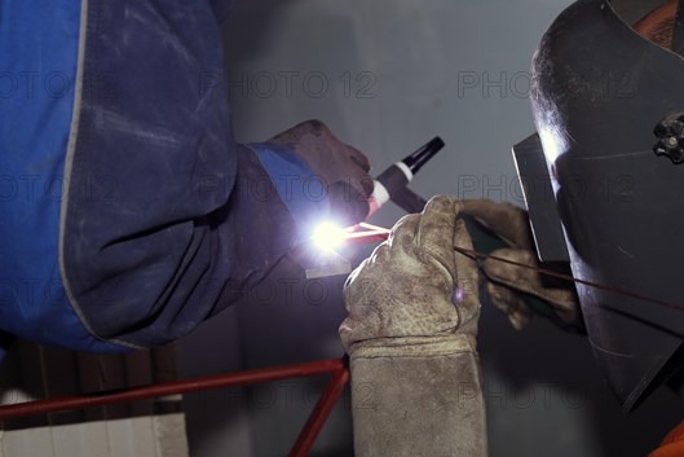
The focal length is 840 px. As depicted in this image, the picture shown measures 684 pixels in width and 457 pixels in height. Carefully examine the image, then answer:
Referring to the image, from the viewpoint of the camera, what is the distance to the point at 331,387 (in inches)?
54.3

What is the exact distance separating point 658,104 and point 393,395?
1.73ft

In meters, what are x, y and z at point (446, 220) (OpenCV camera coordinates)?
(0.16, -0.01, 1.27)

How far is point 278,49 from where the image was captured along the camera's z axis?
7.64 ft

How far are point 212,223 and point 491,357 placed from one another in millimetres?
1204

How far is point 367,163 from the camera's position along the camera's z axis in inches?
61.5

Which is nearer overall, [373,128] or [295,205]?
[295,205]

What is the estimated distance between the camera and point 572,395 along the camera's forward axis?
2220 mm

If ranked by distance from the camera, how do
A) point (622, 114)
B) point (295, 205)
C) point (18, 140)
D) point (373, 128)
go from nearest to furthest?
point (18, 140), point (622, 114), point (295, 205), point (373, 128)

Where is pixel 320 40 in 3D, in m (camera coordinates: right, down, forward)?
(-0.06, -0.51, 2.27)

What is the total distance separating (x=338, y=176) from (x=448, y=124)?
77 cm

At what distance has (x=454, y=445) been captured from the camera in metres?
1.14

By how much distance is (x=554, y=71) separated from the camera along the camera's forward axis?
1.22 m

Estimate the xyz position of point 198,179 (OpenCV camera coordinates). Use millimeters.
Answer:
(-174, -60, 1011)

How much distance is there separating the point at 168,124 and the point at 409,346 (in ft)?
1.49

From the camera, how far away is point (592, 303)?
1.25 m

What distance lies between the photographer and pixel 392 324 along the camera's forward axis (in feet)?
3.84

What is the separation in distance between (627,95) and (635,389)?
422 millimetres

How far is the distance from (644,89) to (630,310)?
307 mm

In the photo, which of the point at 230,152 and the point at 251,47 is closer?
the point at 230,152

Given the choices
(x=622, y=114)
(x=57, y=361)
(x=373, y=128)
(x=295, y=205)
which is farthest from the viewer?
(x=373, y=128)

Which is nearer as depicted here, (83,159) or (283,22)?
(83,159)

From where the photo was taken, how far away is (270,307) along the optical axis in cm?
251
